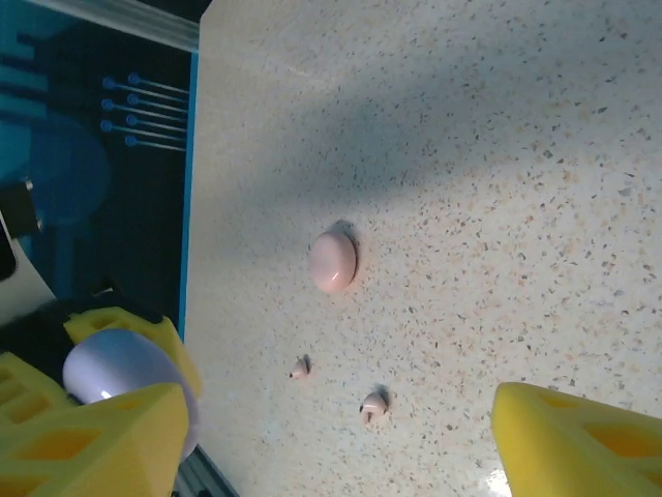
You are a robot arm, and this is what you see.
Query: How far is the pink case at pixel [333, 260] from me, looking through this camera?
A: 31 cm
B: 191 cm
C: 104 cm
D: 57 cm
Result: A
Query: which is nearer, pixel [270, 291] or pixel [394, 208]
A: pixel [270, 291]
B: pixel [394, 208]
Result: B
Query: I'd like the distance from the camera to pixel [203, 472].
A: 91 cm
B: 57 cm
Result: B
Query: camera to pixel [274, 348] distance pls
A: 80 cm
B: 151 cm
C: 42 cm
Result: C
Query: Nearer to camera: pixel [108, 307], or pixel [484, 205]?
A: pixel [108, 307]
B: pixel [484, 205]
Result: A
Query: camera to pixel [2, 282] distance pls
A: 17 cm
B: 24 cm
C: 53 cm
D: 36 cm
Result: A
